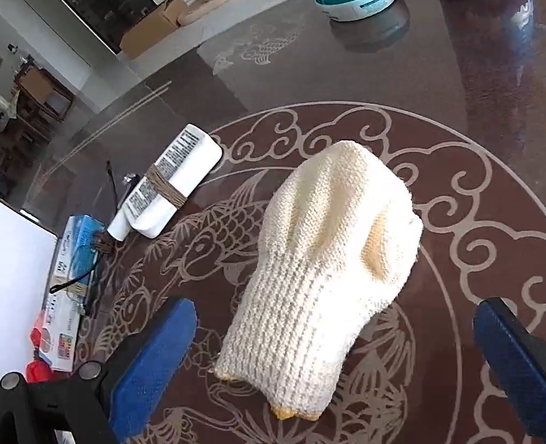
Query: I'm trying to tell which is farther from the camera, the point at x=201, y=241 or the point at x=449, y=321.
Result: The point at x=201, y=241
Query: I'm trying to tell which is farther from the camera, the point at x=141, y=72 or the point at x=480, y=288.
Result: The point at x=141, y=72
Query: I'm trying to tell which is farther from the camera, the point at x=494, y=285 or the point at x=177, y=11.
Result: The point at x=177, y=11
Query: What's the camera's distance to the point at x=391, y=112 (m)?
Result: About 0.175 metres
Query: Tell me the distance between the point at x=391, y=112 and the point at x=177, y=11. Report lengths in m.
Result: About 2.850 metres
